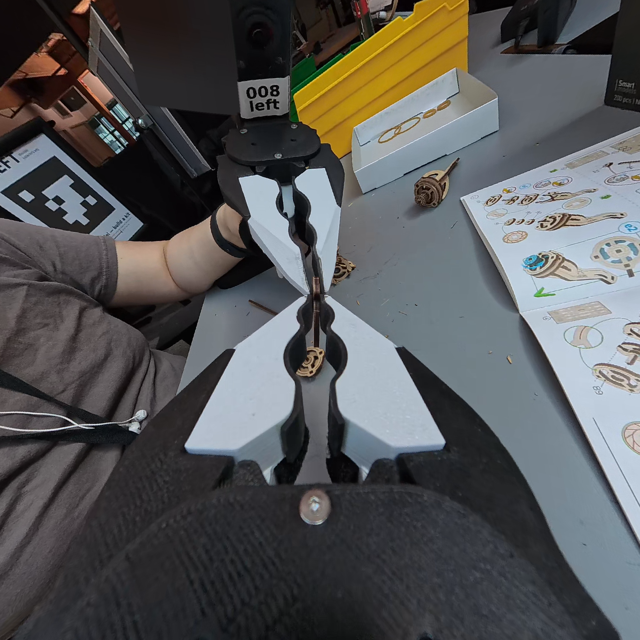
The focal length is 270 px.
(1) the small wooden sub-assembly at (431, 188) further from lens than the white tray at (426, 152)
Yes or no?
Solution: no
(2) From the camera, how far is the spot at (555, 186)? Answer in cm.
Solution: About 21.5 centimetres from the camera.
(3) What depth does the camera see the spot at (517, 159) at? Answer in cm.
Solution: Somewhere near 26.6 centimetres.
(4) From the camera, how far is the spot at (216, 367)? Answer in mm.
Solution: It's about 88 millimetres away.
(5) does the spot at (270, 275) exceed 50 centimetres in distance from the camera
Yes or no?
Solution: no
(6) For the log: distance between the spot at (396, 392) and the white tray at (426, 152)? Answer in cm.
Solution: It's about 35.8 centimetres.
